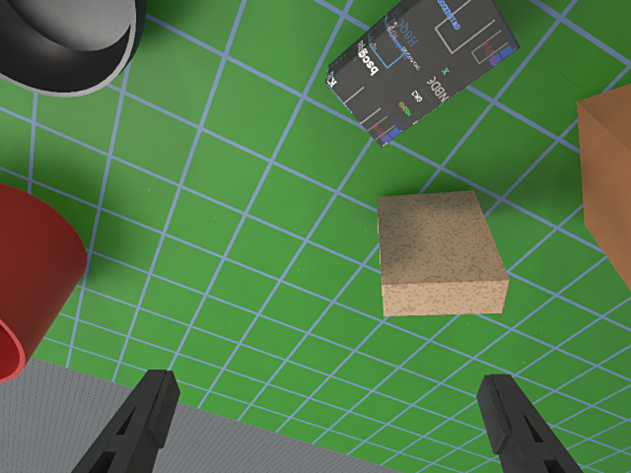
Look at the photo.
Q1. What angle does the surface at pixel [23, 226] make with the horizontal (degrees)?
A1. 87

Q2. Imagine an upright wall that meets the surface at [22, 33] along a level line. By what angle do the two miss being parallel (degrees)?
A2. 35

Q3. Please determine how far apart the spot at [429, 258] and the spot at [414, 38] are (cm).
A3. 10

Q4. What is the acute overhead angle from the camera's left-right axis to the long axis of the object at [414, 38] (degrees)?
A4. 42

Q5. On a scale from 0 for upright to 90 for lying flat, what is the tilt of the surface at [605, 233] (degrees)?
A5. 0

